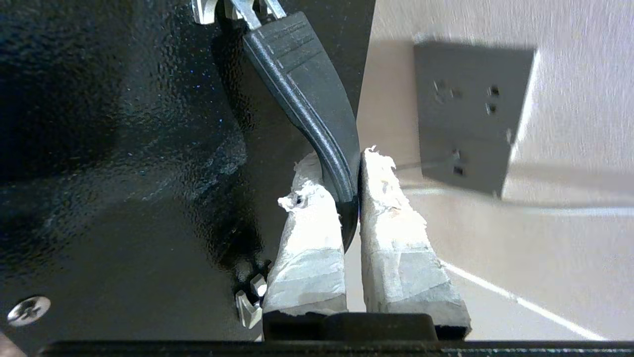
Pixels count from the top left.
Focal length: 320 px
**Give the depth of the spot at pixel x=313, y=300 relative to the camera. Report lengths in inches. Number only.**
2.9

